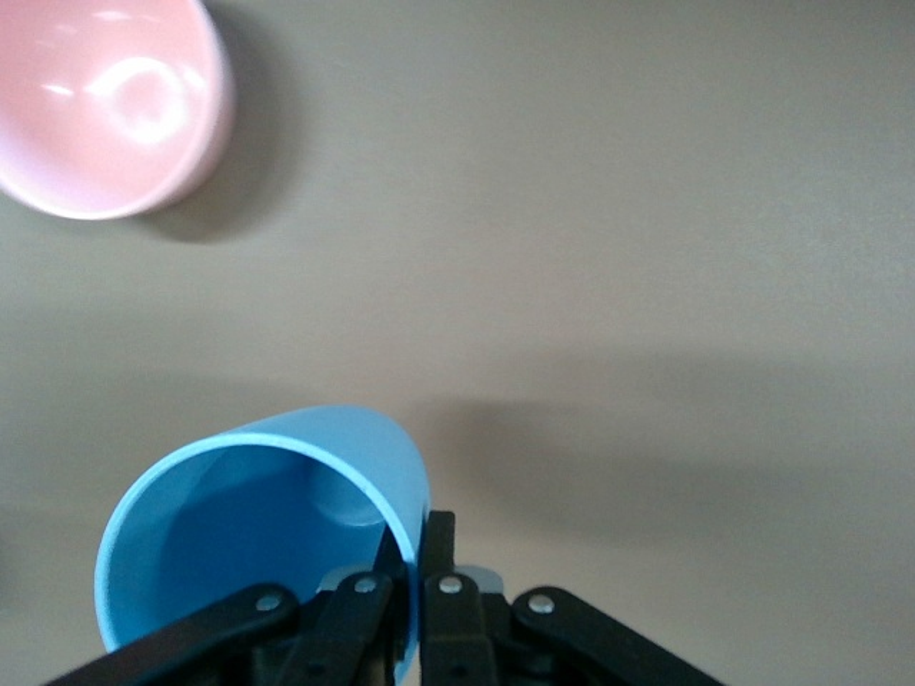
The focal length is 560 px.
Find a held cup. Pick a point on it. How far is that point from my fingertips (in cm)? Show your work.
Where the fingertips would meet: pixel (424, 546), depth ~ 16.4 cm
Held cup: pixel (265, 530), depth ~ 18.5 cm
Forward = object depth - fingertip depth = 18.5 - 16.4 = 2.1 cm
Right of the fingertips ~ -5.5 cm
Down from the fingertips ~ 0.3 cm
Distance = sqrt(forward**2 + right**2 + down**2) = sqrt(2.1**2 + (-5.5)**2 + 0.3**2) = 5.9 cm
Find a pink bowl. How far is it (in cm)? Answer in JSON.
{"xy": [100, 100], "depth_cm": 29.7}
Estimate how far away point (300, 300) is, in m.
0.323
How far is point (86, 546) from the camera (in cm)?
35.5
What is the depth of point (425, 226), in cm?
31.3
